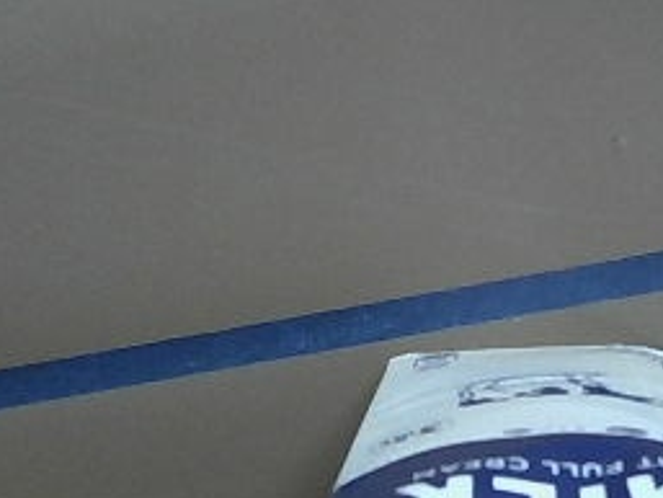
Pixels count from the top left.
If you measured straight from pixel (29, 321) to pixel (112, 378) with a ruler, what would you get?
2.4 centimeters

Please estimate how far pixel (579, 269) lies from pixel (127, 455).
12.1 centimeters

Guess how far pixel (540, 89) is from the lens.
28.2 centimeters

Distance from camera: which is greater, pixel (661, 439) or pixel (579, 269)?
Pixel (579, 269)

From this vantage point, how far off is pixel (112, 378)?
30.5 centimeters

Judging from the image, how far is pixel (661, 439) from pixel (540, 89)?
12.3 centimeters

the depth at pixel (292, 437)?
30.0 centimeters

